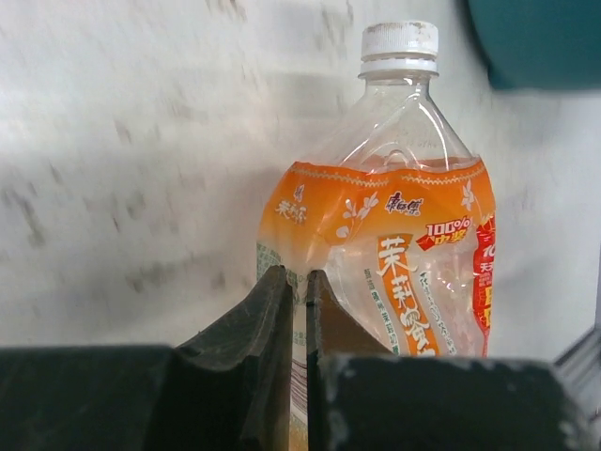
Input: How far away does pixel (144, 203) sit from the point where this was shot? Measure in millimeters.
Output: 182 millimeters
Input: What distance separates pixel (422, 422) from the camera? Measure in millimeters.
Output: 30 millimeters
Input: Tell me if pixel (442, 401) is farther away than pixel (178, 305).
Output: no
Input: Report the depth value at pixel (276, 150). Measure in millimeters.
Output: 222 millimeters
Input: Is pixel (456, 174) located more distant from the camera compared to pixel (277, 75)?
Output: no
